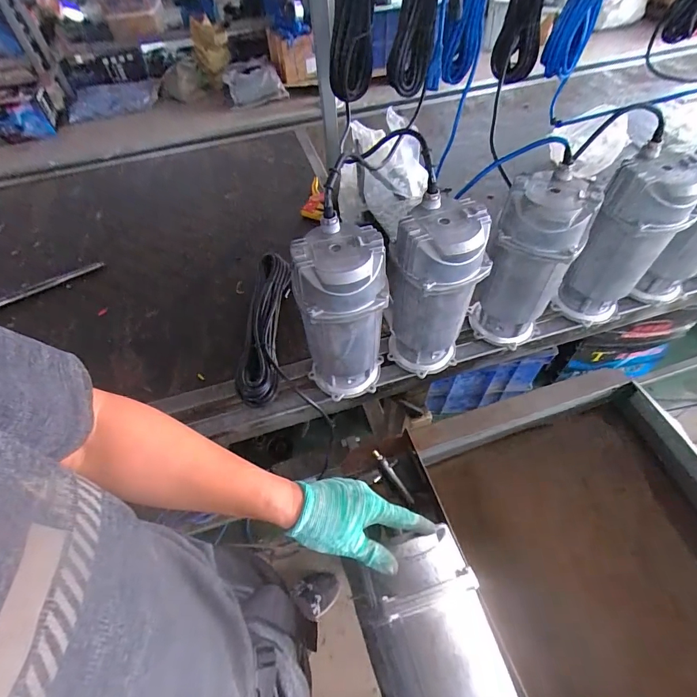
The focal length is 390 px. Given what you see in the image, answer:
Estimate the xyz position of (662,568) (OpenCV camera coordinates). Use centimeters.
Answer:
(51.1, 35.8, 63.9)

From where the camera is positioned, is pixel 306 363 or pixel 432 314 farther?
pixel 306 363

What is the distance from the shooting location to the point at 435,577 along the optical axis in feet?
1.42

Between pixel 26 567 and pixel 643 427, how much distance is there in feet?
2.74

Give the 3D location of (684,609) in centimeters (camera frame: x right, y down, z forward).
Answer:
(52.3, 40.7, 61.3)

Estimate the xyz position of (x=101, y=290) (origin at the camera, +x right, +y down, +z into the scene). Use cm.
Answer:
(-57.0, -13.3, 90.6)

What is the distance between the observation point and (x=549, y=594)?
67.3 cm

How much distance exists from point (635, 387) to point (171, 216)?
1.12 meters

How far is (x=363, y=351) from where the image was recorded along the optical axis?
61.1 centimetres

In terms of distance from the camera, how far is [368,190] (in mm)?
934

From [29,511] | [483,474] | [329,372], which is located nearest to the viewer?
[29,511]

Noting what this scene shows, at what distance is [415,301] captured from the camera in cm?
59.4

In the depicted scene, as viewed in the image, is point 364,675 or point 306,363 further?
point 364,675

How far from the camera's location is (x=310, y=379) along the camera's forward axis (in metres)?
0.74

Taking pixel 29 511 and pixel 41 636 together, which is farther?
pixel 29 511

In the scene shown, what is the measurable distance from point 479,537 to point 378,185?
762mm

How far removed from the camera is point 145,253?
92.2 cm

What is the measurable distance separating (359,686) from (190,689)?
1127 mm

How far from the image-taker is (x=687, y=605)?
2.011ft

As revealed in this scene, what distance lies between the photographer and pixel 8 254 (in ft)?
3.51

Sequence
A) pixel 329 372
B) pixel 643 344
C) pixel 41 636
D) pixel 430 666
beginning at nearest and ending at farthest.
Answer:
pixel 41 636
pixel 430 666
pixel 329 372
pixel 643 344

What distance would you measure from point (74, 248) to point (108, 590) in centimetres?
104.8

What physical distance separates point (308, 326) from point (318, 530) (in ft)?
0.89
